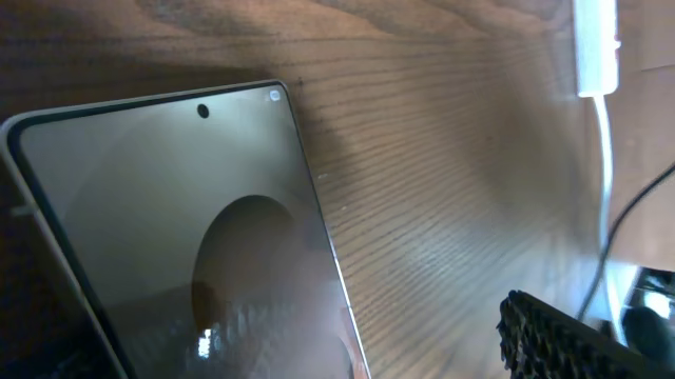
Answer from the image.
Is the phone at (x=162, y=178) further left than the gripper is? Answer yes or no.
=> Yes.
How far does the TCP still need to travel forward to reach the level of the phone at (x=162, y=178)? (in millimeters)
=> 8 millimeters.
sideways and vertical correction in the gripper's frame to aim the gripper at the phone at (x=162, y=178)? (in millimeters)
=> 44 millimeters left, 37 millimeters up.
